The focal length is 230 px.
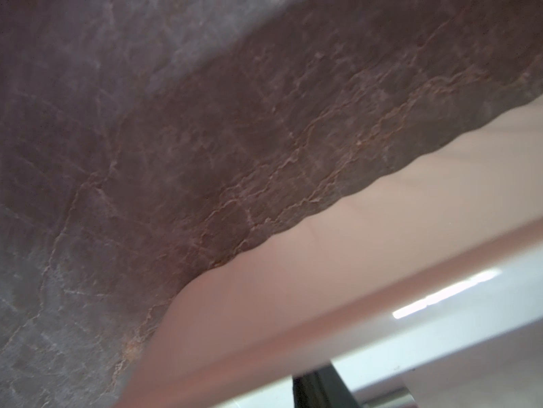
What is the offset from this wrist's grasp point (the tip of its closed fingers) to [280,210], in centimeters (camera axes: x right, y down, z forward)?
(1.3, -4.7, 0.6)

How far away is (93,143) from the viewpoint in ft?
0.275

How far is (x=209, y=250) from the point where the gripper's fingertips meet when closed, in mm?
37

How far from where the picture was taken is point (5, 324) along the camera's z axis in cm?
10.6

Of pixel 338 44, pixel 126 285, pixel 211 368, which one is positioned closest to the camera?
pixel 211 368

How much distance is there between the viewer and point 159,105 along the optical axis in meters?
0.082

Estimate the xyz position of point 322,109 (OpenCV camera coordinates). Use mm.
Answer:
(19, -33, 89)

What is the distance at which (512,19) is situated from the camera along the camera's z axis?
0.086 m

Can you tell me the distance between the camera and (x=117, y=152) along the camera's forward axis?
0.086 m

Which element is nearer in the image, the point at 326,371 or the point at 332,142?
the point at 326,371

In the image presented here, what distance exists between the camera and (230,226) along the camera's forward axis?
0.330 feet

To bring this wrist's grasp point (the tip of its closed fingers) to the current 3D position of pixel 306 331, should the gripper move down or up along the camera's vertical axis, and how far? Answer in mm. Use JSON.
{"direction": "up", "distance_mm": 21}

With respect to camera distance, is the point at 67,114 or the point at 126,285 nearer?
the point at 67,114

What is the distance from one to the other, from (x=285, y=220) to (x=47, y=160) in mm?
101

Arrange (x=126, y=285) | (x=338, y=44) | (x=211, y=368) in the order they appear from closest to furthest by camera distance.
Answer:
(x=211, y=368) < (x=338, y=44) < (x=126, y=285)

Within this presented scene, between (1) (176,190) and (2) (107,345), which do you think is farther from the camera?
(2) (107,345)

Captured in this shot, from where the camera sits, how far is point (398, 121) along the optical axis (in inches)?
3.68

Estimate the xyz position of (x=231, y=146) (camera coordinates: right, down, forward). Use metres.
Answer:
(-0.016, -0.022, 0.090)

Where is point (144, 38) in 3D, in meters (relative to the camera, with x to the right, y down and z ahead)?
(-0.044, -0.054, 0.075)

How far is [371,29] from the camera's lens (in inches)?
3.23

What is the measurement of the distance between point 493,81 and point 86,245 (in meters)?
0.177

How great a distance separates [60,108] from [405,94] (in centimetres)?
13.0

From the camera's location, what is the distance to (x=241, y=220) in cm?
10.0

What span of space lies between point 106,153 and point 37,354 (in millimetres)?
119

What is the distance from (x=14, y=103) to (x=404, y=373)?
22.2 centimetres

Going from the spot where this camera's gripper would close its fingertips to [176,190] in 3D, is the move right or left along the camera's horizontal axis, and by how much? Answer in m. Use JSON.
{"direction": "left", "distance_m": 0.032}

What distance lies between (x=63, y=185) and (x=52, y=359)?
0.099 metres
